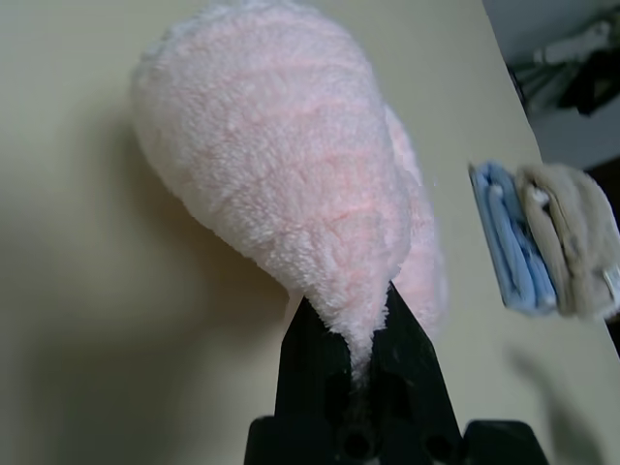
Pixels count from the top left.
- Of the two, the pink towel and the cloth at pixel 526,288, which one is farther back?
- the cloth
